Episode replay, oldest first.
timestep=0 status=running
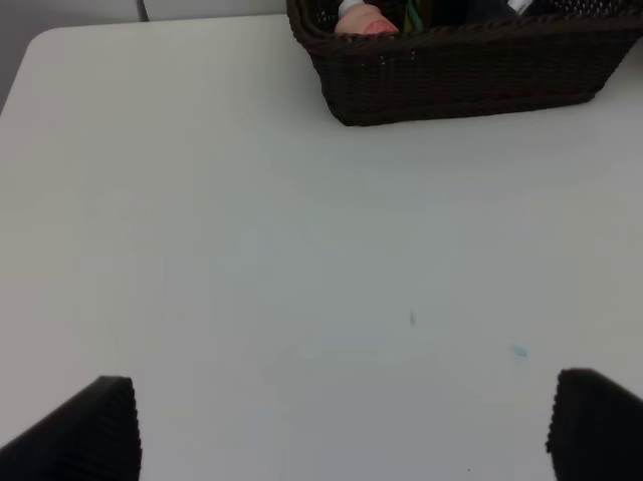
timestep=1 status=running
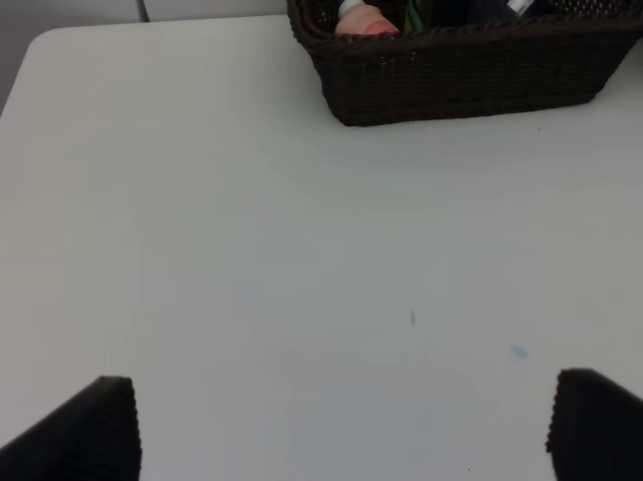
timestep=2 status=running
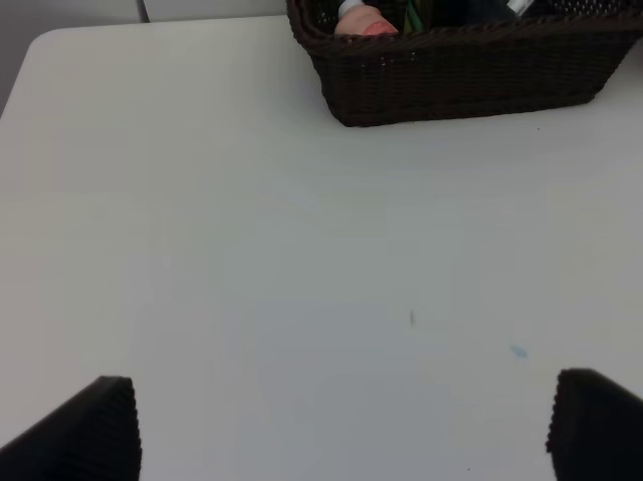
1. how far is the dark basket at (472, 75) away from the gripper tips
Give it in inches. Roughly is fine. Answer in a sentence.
It's 16 inches.
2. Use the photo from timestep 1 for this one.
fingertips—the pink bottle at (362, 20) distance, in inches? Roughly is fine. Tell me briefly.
About 17 inches.
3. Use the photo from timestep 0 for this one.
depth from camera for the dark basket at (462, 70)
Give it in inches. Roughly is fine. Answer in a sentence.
Its depth is about 18 inches.
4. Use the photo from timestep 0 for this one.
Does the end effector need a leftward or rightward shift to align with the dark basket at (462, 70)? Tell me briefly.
Looks like right.
